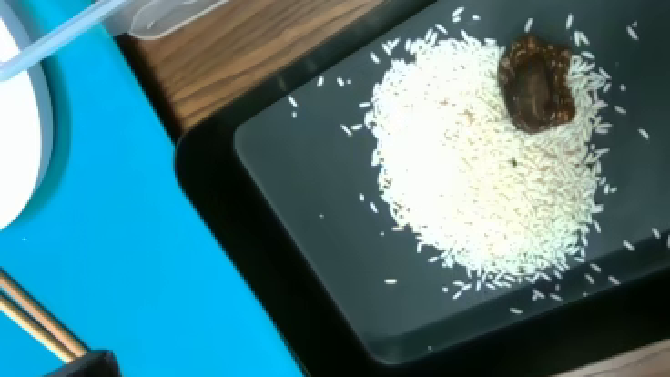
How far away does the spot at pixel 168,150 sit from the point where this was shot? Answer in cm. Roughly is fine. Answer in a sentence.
In camera coordinates, the spot at pixel 168,150 has a depth of 35 cm.

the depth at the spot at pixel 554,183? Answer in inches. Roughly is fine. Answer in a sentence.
The z-distance from the camera to the spot at pixel 554,183 is 11 in.

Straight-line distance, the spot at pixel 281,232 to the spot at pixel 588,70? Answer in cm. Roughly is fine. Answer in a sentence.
The direct distance between the spot at pixel 281,232 and the spot at pixel 588,70 works out to 18 cm.

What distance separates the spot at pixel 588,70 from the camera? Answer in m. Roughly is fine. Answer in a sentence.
The distance from the camera to the spot at pixel 588,70 is 0.25 m.

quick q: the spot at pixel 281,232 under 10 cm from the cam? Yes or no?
No

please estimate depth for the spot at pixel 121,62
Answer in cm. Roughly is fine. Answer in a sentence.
The estimated depth of the spot at pixel 121,62 from the camera is 32 cm.

